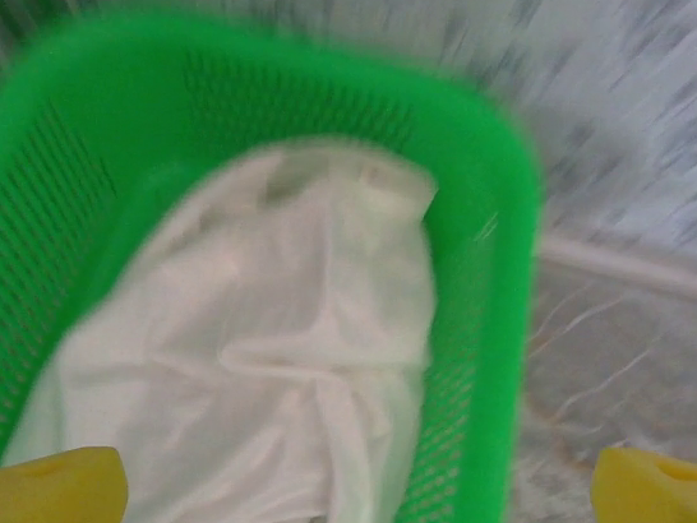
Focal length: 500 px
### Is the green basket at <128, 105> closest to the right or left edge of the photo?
Left

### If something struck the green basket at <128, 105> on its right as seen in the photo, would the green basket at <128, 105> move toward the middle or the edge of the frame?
The edge

